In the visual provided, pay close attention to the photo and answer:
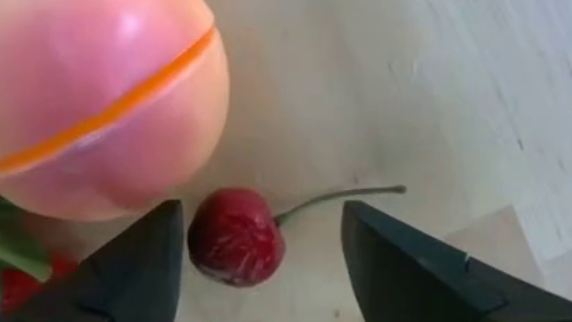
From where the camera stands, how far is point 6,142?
0.068 metres

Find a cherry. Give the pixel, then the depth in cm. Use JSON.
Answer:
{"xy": [236, 235], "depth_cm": 10.4}

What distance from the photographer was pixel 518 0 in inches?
4.85

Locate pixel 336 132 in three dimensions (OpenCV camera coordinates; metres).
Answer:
(0.013, -0.008, 0.121)

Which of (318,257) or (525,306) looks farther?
(318,257)

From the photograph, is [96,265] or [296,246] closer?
[96,265]

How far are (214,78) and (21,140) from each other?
35 millimetres

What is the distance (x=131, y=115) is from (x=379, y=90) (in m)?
0.072

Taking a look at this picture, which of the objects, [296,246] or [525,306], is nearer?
[525,306]

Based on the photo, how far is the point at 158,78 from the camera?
0.072 meters

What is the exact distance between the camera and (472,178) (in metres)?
0.129

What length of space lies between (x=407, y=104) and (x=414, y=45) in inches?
0.61

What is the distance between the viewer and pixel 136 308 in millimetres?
65

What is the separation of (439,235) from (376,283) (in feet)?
0.148

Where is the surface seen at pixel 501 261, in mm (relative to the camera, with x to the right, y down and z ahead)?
(59, 28, 134)

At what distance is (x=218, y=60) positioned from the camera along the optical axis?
0.278 feet

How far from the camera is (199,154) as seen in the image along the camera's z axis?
85 millimetres

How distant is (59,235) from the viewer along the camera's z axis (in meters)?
0.113
